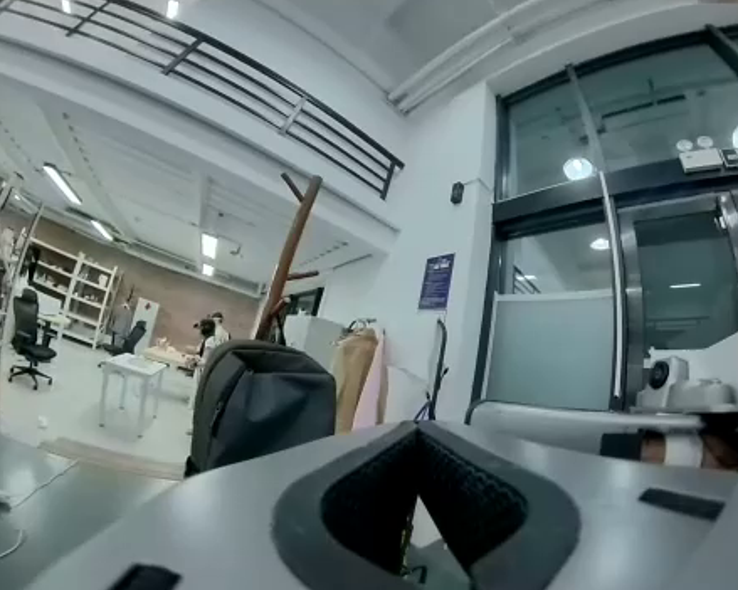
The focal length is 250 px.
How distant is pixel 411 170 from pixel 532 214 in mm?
1673

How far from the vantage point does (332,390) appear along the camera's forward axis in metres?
0.578

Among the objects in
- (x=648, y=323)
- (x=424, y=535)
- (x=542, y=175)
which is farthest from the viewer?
(x=542, y=175)

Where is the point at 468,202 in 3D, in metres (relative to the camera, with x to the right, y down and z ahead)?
(0.812, -0.788, 1.949)

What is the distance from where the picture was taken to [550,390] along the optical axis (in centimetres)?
131.9

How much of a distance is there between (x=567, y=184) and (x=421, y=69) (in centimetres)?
250.2

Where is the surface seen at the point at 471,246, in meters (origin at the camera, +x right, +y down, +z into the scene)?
(0.763, -0.375, 1.787)

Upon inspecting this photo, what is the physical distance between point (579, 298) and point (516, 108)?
8.305 ft

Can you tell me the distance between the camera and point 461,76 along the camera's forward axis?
2482 millimetres

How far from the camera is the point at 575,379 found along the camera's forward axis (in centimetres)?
120.7

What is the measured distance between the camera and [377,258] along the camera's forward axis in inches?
112.26

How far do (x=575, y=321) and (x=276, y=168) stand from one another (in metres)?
2.592

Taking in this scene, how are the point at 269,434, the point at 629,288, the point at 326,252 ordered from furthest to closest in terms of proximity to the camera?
1. the point at 326,252
2. the point at 629,288
3. the point at 269,434

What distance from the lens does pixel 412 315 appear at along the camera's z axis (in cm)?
205.7

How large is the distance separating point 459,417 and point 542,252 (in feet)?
4.595

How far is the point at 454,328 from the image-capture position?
5.515 feet

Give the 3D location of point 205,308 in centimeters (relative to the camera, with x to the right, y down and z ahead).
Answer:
(-414.8, 32.2, 608.2)

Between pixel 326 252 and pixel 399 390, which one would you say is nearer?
pixel 399 390

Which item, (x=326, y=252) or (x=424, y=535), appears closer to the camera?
(x=424, y=535)

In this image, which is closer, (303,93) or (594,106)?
(594,106)

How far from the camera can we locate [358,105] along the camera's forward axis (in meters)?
2.926

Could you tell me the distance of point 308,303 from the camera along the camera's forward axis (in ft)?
17.106

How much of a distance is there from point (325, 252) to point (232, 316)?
410.6 cm
